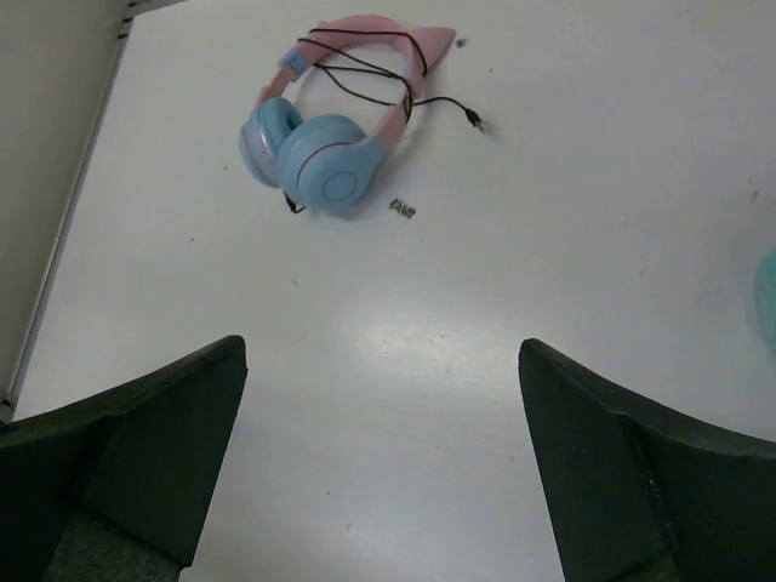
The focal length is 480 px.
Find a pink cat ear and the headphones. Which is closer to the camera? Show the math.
Pink cat ear: pixel (434, 39), depth ≈ 45.6 cm
Headphones: pixel (321, 158), depth ≈ 39.5 cm
Compare the depths: 39.5 < 45.6
Answer: headphones
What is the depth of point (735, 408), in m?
0.290
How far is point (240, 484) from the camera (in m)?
0.449
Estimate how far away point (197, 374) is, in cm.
11.4
